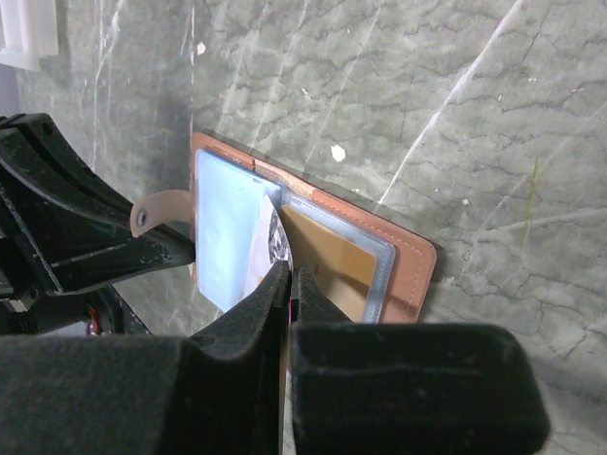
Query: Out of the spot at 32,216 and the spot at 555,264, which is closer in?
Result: Comparing how far the spot at 32,216 and the spot at 555,264 are from the camera, the nearer is the spot at 555,264.
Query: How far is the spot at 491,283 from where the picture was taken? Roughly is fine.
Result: The camera is separated from the spot at 491,283 by 5 inches.
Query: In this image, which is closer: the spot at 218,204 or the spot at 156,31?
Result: The nearer to the camera, of the spot at 218,204 and the spot at 156,31, is the spot at 218,204.
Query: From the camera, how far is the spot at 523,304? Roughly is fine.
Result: The spot at 523,304 sits 5 inches from the camera.
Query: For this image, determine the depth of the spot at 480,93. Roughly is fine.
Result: The distance between the camera and the spot at 480,93 comes out to 4 inches.
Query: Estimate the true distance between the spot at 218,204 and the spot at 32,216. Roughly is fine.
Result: The direct distance between the spot at 218,204 and the spot at 32,216 works out to 4 inches.
